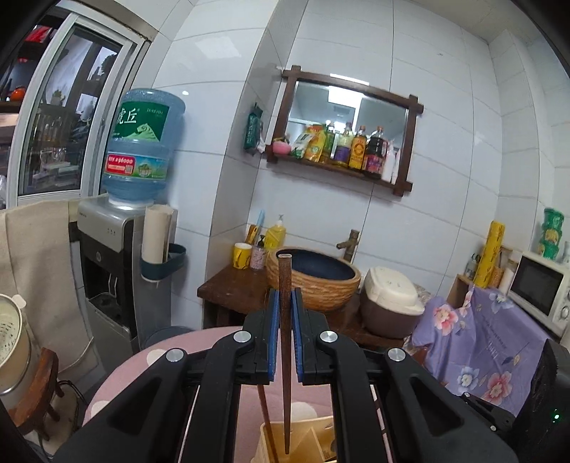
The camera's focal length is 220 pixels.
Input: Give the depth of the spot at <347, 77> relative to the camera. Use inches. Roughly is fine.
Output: 36 inches.
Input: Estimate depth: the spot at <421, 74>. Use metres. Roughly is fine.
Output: 0.81 metres.
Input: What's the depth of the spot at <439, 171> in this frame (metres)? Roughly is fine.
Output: 0.93 metres.
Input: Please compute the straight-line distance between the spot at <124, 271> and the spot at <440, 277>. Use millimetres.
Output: 1498 millimetres.
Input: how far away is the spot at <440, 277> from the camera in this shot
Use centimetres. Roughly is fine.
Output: 103 centimetres.
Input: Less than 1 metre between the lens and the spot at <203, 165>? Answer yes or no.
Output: Yes.
